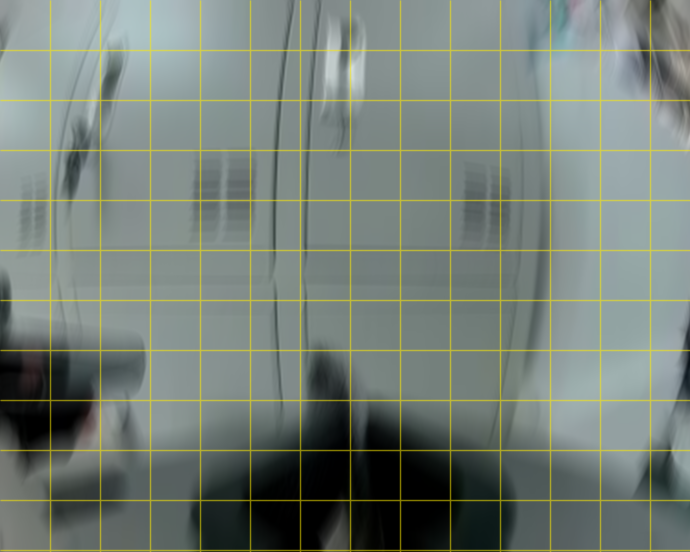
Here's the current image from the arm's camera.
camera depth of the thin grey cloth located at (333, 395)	10.4 centimeters
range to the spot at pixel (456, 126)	25.3 centimeters
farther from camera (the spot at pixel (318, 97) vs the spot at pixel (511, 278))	The spot at pixel (511, 278)
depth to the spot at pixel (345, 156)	24.8 centimeters
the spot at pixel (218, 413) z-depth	26.6 centimeters
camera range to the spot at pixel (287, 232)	25.2 centimeters
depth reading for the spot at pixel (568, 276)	26.3 centimeters
